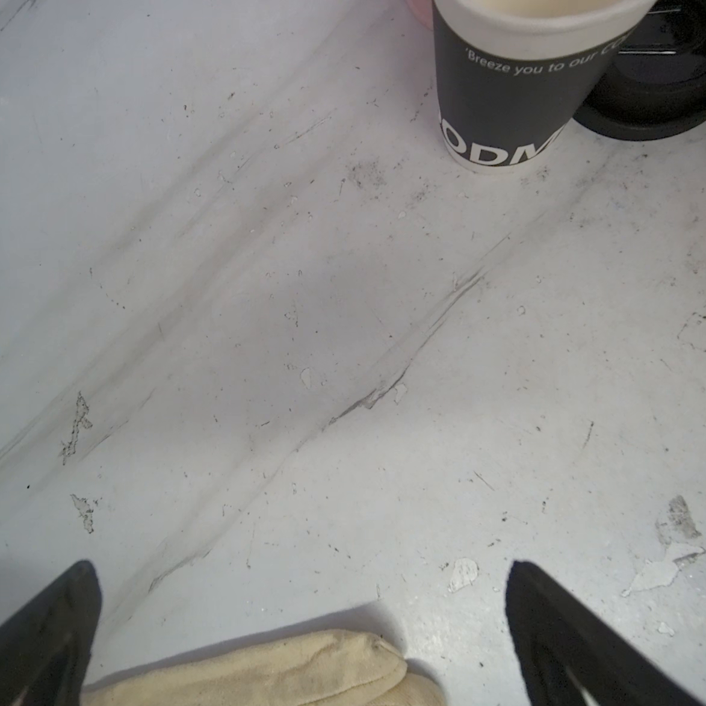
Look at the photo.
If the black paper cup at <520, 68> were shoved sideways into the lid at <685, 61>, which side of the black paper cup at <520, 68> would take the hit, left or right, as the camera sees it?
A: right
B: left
A
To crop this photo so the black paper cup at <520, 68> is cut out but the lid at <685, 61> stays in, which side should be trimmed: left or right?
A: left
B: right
A
